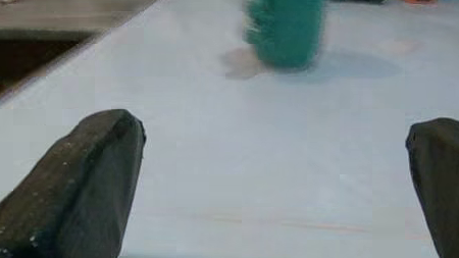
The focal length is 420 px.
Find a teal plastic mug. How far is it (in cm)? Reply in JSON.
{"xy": [293, 26], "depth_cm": 39.2}
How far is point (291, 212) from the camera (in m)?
0.226
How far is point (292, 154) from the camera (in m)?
0.280
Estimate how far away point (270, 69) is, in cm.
42.6
